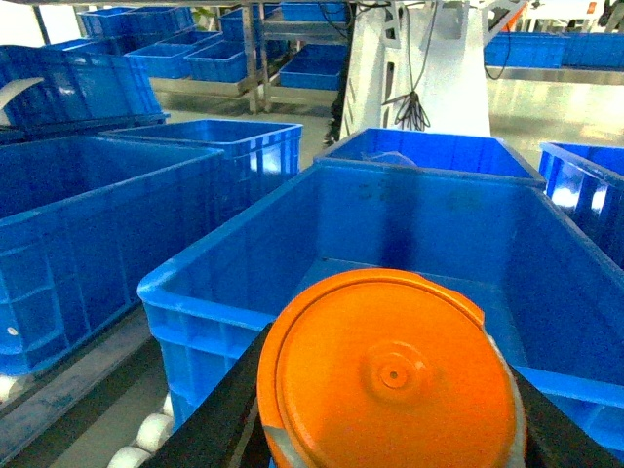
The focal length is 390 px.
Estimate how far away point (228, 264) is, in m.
0.347
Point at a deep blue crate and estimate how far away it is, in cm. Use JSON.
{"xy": [96, 210], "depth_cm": 42.9}
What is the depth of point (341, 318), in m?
0.069
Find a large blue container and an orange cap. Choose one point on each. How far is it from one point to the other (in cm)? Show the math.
Large blue container: pixel (436, 153), depth: about 99.8 cm
Orange cap: pixel (382, 372), depth: about 6.4 cm
Difference in the image plane: about 38.4 cm
Depth difference = 99.8 - 6.4 = 93.4 cm
Straight-line distance = sqrt(difference in the image plane^2 + depth difference^2) = sqrt(38.4^2 + 93.4^2) = 101.0 cm
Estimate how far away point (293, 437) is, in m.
0.061
